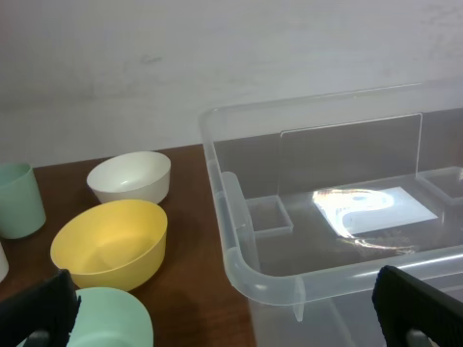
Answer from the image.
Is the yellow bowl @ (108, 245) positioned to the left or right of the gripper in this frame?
left
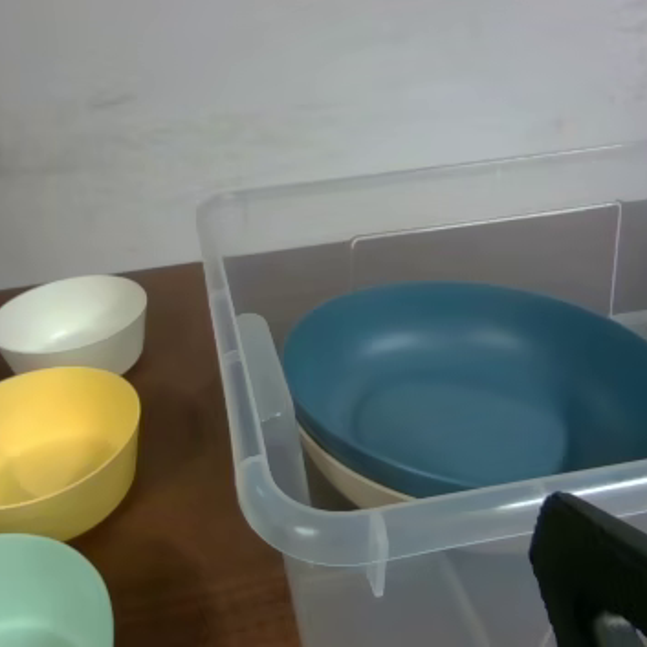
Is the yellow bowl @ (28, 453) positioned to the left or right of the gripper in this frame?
left
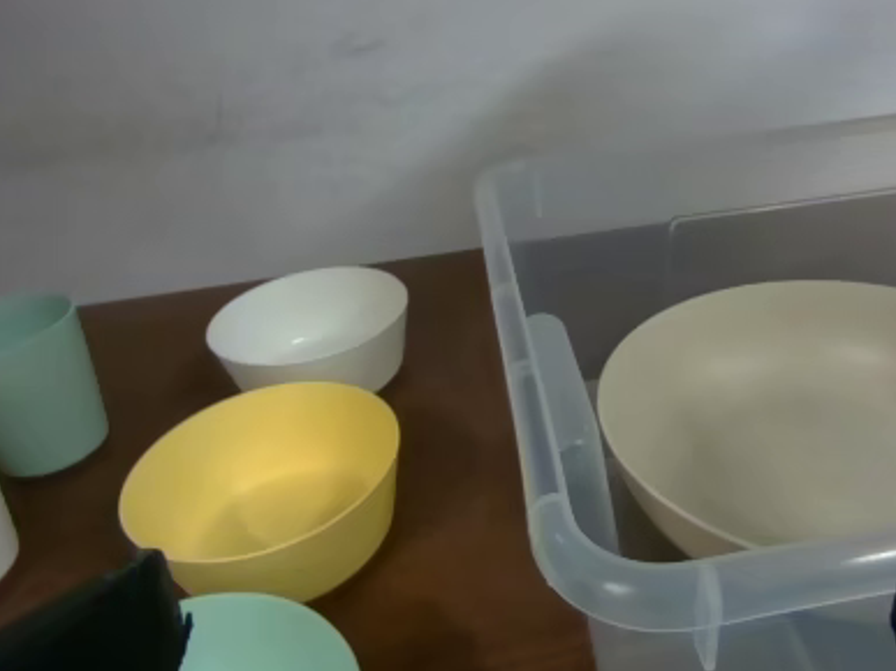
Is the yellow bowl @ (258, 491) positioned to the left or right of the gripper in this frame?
left
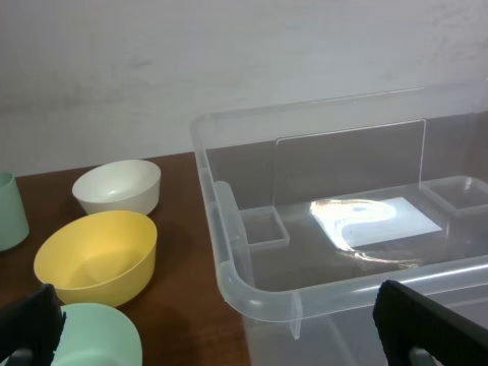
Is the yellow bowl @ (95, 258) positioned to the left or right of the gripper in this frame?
left
